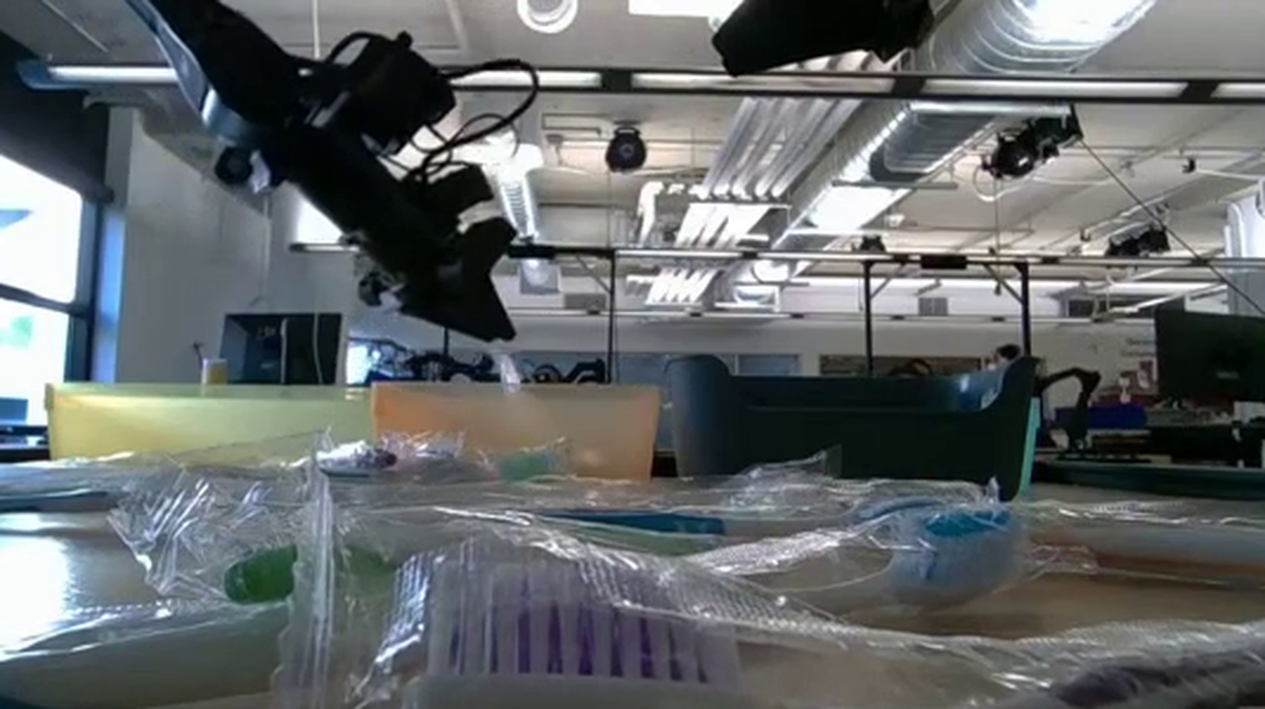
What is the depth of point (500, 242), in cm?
52.6
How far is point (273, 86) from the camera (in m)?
0.50
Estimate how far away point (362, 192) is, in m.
0.54
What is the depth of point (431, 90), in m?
0.57
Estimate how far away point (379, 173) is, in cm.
54.4
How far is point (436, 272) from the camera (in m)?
0.53
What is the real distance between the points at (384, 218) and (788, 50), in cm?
29.1
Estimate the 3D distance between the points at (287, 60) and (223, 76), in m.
0.04
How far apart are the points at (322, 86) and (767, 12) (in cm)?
29.7
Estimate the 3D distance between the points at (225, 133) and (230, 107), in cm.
3.9
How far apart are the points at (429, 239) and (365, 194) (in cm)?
5.5
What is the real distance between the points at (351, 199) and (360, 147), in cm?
3.8
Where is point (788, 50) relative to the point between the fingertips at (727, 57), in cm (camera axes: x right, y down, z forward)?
3.3, -0.5, 0.2
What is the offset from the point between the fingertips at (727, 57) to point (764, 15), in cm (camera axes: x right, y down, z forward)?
1.2, -0.8, -3.1
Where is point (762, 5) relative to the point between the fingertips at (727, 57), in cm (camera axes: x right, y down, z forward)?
1.1, -1.3, -3.1
